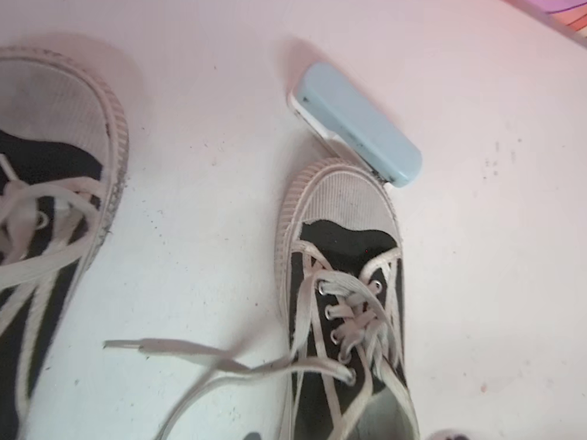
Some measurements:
For a two-finger grasp, how wide is the light blue stapler? Report lengths in m. A rough figure will do. 0.04 metres
How long is the light blue stapler from one end to the other? Report lengths in m. A rough figure will do. 0.10 metres
